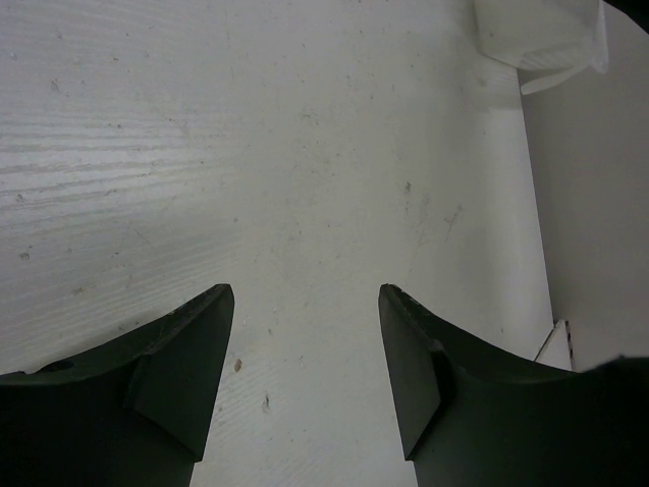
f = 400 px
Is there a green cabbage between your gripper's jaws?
No, there is no cabbage between them.
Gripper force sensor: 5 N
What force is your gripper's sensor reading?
It reads 5 N.
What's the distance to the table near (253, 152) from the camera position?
0.205 meters
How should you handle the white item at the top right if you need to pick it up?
Close your jaws on it gently and lift slowly, since it looks light and thin.
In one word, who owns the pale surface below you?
Unknown
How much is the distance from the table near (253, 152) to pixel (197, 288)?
0.076 meters
